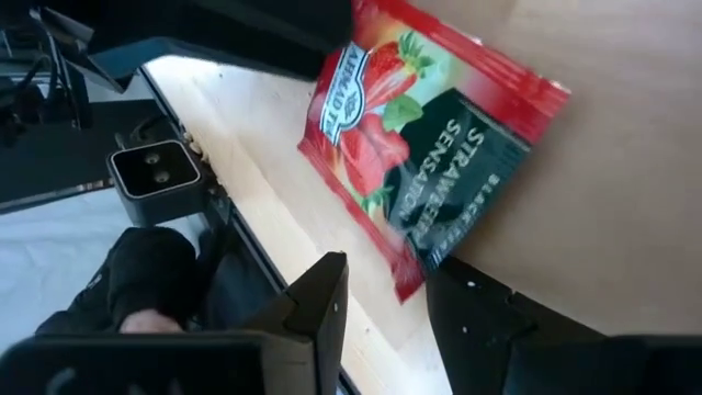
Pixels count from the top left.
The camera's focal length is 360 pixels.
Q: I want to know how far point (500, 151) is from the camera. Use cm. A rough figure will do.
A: About 8 centimeters.
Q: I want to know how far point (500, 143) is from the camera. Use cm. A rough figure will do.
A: About 8 centimeters.
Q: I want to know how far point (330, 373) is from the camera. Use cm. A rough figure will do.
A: About 7 centimeters.
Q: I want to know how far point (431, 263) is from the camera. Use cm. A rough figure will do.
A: About 10 centimeters.
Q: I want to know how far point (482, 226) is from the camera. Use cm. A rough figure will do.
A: About 9 centimeters.
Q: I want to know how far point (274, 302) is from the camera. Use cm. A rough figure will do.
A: About 7 centimeters.
